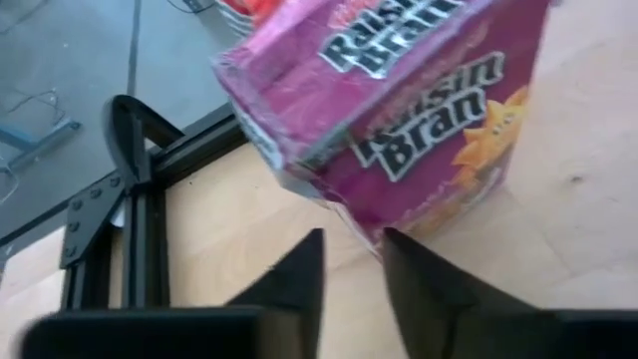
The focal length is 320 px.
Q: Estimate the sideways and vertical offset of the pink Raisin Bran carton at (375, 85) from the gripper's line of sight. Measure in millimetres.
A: right by 1 mm, then up by 52 mm
